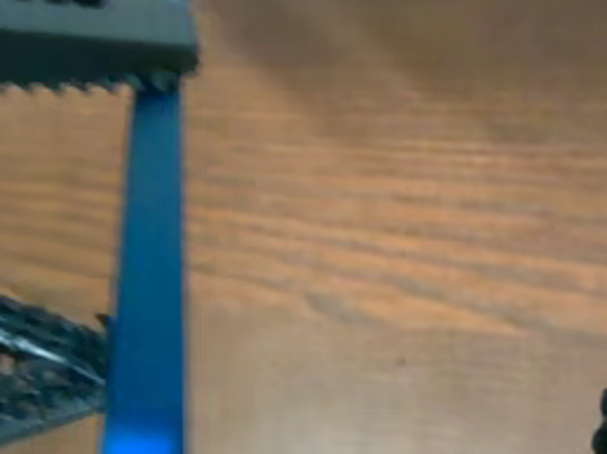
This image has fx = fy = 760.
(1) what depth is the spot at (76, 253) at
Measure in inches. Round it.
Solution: 16 in
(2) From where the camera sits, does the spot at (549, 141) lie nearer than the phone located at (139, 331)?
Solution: no
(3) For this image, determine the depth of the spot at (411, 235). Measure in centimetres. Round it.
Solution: 37 cm
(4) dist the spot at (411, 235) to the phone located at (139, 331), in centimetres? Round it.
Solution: 31 cm
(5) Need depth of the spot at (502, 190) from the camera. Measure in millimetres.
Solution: 367 mm
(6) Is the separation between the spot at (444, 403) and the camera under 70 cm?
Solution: yes
